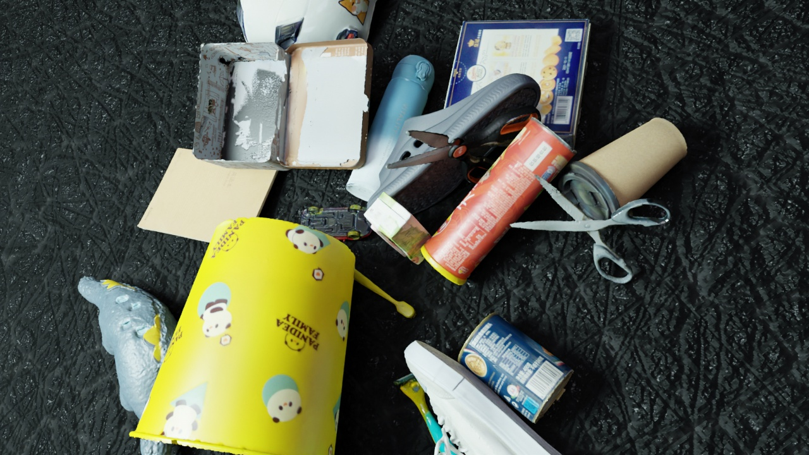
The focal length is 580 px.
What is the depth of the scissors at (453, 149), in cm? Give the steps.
Edges: (386, 167), (539, 113)
Physical size parallel to the image plane ≈ 19.7 cm
Size in pixels = √((539 − 386)² + (167 − 113)²) = 162 px
Distance from the camera = focal length × physical size ÷ size in pixels = 580 × 19.7 ÷ 162 = 70.5 cm
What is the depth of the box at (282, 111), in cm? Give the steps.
Edges: (195, 102), (369, 101)
Physical size parallel to the image plane ≈ 24.9 cm
Size in pixels = √((369 − 195)² + (102 − 101)²) = 174 px
Distance from the camera = focal length × physical size ÷ size in pixels = 580 × 24.9 ÷ 174 = 83.0 cm
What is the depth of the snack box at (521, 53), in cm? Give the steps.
Edges: (448, 82), (583, 82)
Physical size parallel to the image plane ≈ 18.8 cm
Size in pixels = 583 − 448 = 135 px
Distance from the camera = focal length × physical size ÷ size in pixels = 580 × 18.8 ÷ 135 = 80.8 cm
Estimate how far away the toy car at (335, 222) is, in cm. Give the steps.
Edges: (300, 223), (366, 220)
Physical size parallel to the image plane ≈ 9.4 cm
Size in pixels = √((366 − 300)² + (223 − 220)²) = 66 px
Distance from the camera = focal length × physical size ÷ size in pixels = 580 × 9.4 ÷ 66 = 82.6 cm
